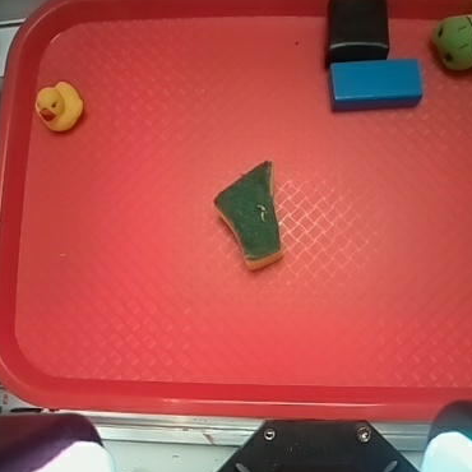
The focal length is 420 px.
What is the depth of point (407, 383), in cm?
27.3
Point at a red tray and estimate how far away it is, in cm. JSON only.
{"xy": [288, 373], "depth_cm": 27.8}
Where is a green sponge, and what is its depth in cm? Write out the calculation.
Location: (254, 213)
Opposite edges: (239, 178), (281, 256)
Apparent size = sqrt((281 - 239)^2 + (256 - 178)^2) = 89 px
Actual size ≈ 5.4 cm
Depth = focal length * actual size / apparent size = 420 * 5.4 / 89 = 25.5 cm
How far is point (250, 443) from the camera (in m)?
0.265
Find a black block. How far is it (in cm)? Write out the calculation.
Location: (357, 28)
Opposite edges: (328, 30), (388, 30)
Apparent size = 388 - 328 = 60 px
Actual size ≈ 4.0 cm
Depth = focal length * actual size / apparent size = 420 * 4.0 / 60 = 28.0 cm
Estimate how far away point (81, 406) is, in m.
0.273
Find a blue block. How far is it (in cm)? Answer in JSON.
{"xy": [376, 84], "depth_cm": 27.7}
